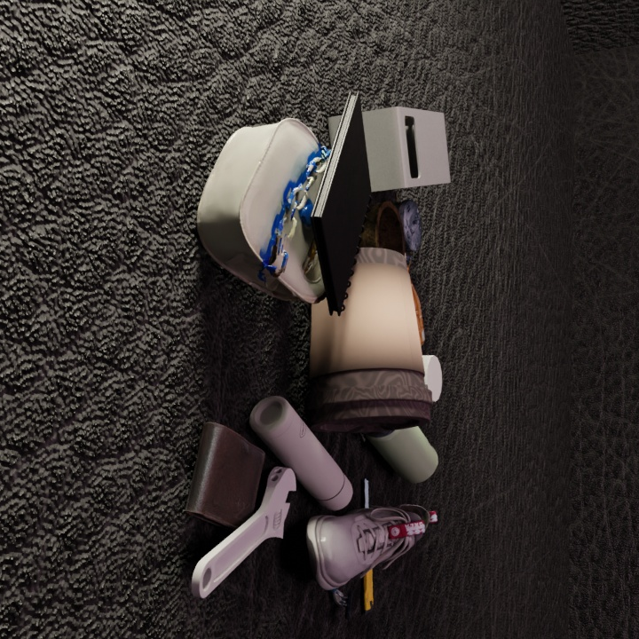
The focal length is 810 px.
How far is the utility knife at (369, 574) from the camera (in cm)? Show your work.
Edges: (368, 479), (368, 611)
Actual size across the line of sight ≈ 20.4 cm
Size in pixels = 611 − 479 = 132 px
Depth = focal length × actual size / size in pixels = 810 × 20.4 / 132 = 125.2 cm
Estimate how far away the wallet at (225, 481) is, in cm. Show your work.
Edges: (235, 431), (216, 523)
Actual size across the line of sight ≈ 10.4 cm
Size in pixels = √((235 − 216)² + (523 − 431)²) = 94 px
Depth = focal length × actual size / size in pixels = 810 × 10.4 / 94 = 89.6 cm
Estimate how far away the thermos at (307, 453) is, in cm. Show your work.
Edges: (258, 402), (349, 504)
Actual size across the line of sight ≈ 17.4 cm
Size in pixels = √((349 − 258)² + (504 − 402)²) = 137 px
Depth = focal length × actual size / size in pixels = 810 × 17.4 / 137 = 102.9 cm
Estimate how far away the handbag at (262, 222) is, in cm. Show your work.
Edges: (283, 118), (283, 299)
Actual size across the line of sight ≈ 21.0 cm
Size in pixels = 299 − 118 = 181 px
Depth = focal length × actual size / size in pixels = 810 × 21.0 / 181 = 94.0 cm
